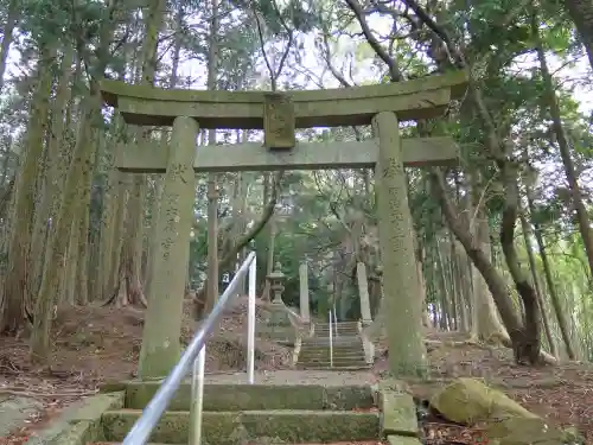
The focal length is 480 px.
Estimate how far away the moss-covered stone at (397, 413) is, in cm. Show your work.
Opposite edges: (399, 392), (399, 434)
True size ≈ 25.7 cm
Size in pixels = 434 − 392 = 42 px
Distance from the camera = focal length × true size / size in pixels = 480 × 25.7 / 42 = 293.7 cm
